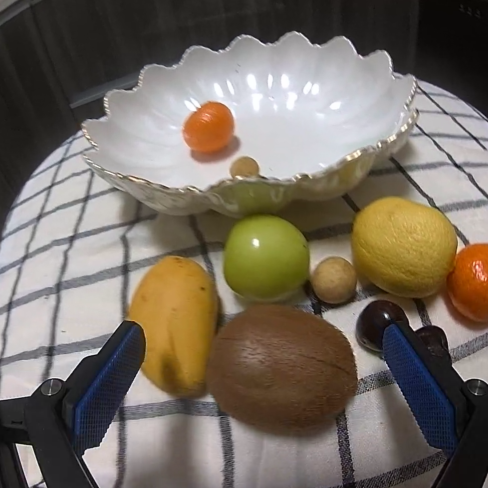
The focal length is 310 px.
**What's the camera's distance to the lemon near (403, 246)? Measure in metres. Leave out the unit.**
0.14

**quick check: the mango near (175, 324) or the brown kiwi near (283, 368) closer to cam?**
brown kiwi

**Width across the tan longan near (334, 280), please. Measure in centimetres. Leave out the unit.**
3

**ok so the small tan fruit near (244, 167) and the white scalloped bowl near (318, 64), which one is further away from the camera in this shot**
white scalloped bowl

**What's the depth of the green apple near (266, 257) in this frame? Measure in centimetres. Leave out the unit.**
15

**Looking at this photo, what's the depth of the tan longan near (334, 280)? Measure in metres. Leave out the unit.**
0.16

